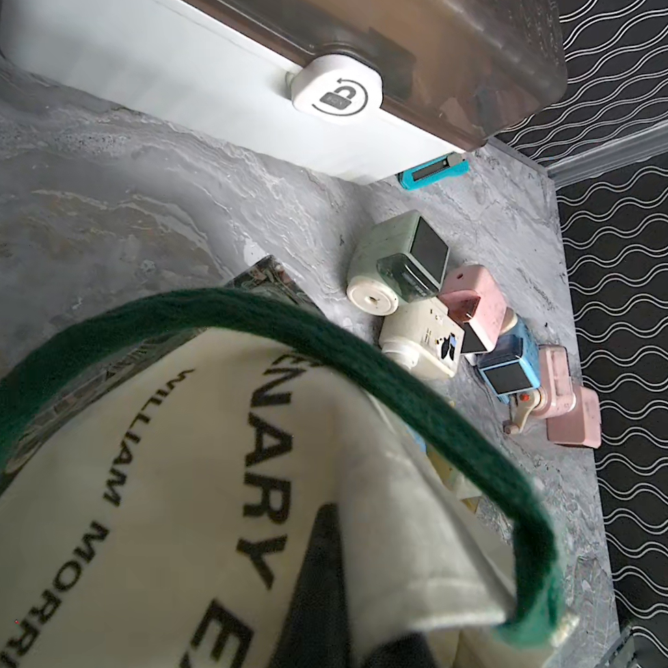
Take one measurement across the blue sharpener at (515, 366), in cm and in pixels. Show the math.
Actual size ≈ 6.5 cm
Opposite edges: (496, 342), (532, 388)
Size in pixels = √((532 - 496)² + (388 - 342)²) = 58 px
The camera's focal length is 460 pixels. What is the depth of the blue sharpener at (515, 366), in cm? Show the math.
Distance from the camera = focal length × actual size / size in pixels = 460 × 6.5 / 58 = 51.6 cm
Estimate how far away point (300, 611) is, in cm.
6.4
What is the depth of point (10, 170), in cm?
26.3
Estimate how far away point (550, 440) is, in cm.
67.2
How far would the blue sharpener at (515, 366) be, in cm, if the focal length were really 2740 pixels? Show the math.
Distance from the camera = focal length × actual size / size in pixels = 2740 × 6.5 / 58 = 307.1 cm
